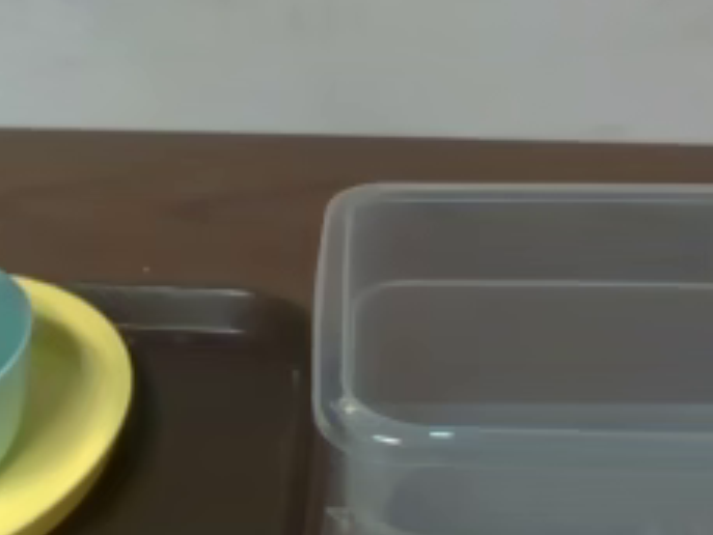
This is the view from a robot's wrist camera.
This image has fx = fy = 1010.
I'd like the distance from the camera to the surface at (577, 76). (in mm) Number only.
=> 599
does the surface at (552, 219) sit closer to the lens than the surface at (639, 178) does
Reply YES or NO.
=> YES
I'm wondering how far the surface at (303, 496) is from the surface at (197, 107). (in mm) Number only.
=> 346
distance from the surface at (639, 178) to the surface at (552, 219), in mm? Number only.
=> 271
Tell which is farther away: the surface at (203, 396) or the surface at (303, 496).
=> surface at (203, 396)
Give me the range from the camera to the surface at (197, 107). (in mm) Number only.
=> 618
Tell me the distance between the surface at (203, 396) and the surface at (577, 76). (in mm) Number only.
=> 327
